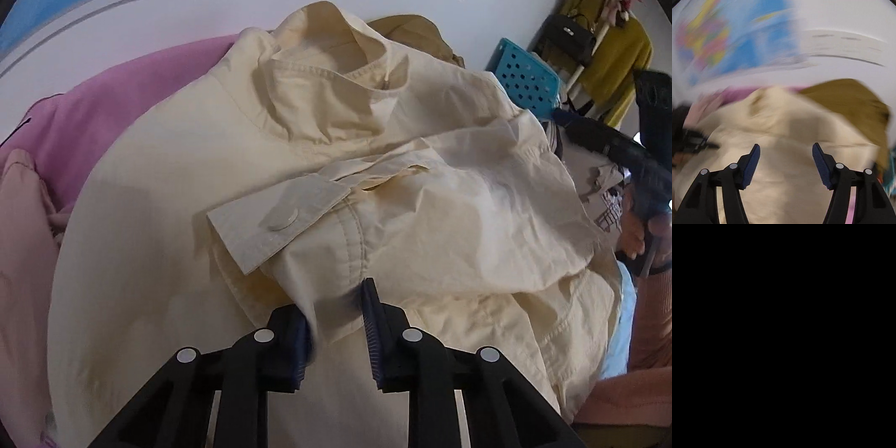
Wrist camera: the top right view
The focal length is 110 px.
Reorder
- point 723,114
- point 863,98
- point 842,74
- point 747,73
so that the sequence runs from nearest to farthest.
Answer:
1. point 863,98
2. point 842,74
3. point 723,114
4. point 747,73

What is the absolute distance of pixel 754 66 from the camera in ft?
1.285

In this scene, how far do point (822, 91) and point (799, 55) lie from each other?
0.147 metres

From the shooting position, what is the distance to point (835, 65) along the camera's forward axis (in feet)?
0.990

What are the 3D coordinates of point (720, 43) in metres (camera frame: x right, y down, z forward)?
(-0.286, -0.313, 0.340)

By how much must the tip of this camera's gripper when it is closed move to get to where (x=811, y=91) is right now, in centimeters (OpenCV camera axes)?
(8.5, -10.6, 19.6)

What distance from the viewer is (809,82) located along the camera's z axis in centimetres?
37.4

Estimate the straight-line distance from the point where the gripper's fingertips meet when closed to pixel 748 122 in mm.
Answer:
231

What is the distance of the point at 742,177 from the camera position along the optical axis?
0.212ft

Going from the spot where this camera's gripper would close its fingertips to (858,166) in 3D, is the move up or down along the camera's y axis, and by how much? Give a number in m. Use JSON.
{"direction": "down", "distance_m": 0.051}

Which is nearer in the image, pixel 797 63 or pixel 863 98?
pixel 863 98

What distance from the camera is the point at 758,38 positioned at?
30.8cm

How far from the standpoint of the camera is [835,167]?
69 mm

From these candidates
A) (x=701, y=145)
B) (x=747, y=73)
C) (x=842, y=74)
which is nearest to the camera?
(x=701, y=145)

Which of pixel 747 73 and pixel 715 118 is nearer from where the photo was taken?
pixel 715 118

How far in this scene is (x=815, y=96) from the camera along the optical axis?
0.293m

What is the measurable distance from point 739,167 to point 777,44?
36.8 cm

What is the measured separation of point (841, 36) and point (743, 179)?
15.37 inches

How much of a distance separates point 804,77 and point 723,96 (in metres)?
0.407

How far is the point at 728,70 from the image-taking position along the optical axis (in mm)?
430

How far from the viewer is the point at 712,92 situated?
560mm

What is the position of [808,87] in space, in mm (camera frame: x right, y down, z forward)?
(88, -89, 365)

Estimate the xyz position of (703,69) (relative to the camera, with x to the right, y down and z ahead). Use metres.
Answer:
(-0.473, -0.261, 0.455)

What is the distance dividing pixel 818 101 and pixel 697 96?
2.894 feet

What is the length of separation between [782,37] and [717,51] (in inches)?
12.71

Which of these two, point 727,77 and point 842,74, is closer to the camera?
point 842,74

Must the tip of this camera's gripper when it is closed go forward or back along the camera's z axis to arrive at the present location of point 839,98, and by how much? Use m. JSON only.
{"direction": "forward", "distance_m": 0.138}
